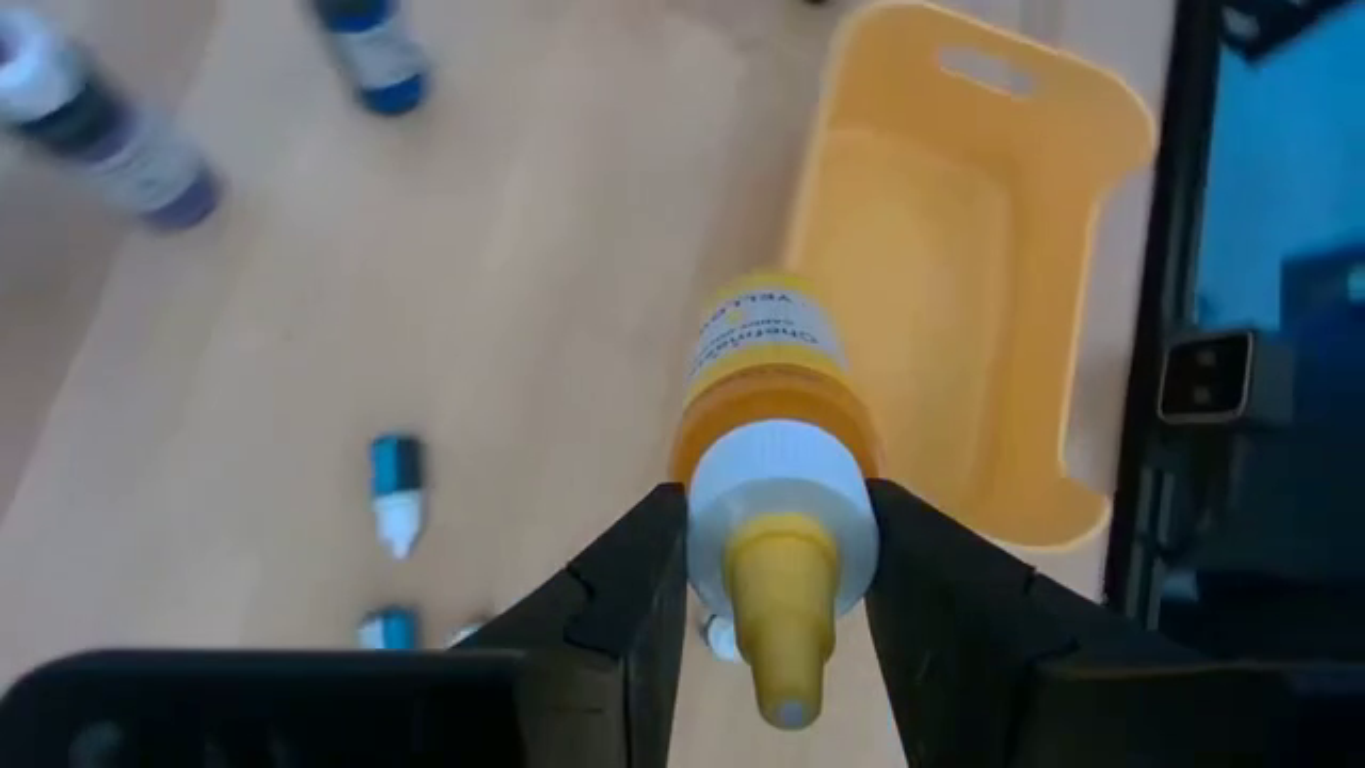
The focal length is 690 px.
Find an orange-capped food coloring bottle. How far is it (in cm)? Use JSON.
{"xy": [775, 444], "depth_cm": 9.8}
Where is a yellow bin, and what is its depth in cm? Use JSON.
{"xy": [965, 169], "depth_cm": 35.8}
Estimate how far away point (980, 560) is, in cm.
7.5
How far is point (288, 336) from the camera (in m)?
0.291
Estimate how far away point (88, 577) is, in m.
0.263
